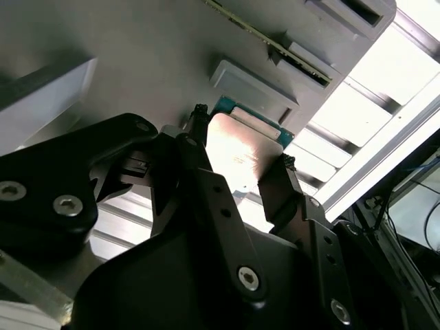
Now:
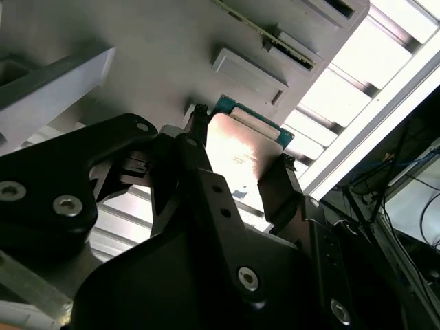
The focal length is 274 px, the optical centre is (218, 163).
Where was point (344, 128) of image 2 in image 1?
[359, 148]
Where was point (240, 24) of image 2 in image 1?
[243, 32]
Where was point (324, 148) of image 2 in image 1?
[337, 169]
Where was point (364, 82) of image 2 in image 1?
[384, 97]
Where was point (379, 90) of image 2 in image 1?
[402, 106]
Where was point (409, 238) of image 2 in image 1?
[413, 244]
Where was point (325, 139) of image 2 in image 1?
[338, 160]
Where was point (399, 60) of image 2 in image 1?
[426, 73]
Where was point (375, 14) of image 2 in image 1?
[400, 20]
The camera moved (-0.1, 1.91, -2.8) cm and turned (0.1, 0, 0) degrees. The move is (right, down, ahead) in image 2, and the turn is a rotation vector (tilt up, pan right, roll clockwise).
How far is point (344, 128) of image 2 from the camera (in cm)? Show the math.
Same point in image 1: (359, 148)
Lens distortion: small
With the camera's turn undone = (359, 148) rotated by (-0.1, 0, 0) degrees = (359, 148)
Shift in y = 148 - 128 = 20 px
Pixels from centre = 148 - 163 = -15 px
Depth = (focal length * move down - pixels from centre * move ahead) / shift = (274 * 1.91 - (-15) * (-2.8)) / 20 = (523.34 - 42) / 20 = 481.34 / 20 = 24.1 cm
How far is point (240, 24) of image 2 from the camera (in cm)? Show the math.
Same point in image 1: (243, 32)
Lens distortion: small
With the camera's turn undone = (243, 32) rotated by (-0.1, 0, 0) degrees = (243, 33)
Shift in y = 33 - 24 = 9 px, too small to triangulate
Depth: about 18.7 cm
